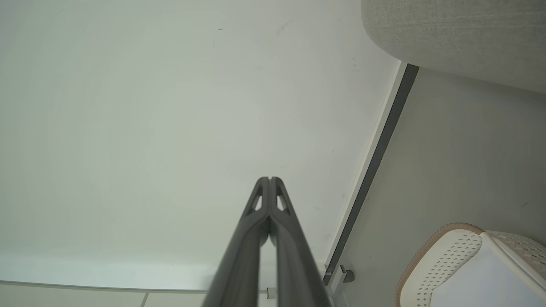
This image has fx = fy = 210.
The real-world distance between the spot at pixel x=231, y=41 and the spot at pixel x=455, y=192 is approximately 68.9 cm.
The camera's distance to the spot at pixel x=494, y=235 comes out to 29.4 cm.
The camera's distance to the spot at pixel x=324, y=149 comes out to 75.5 cm.
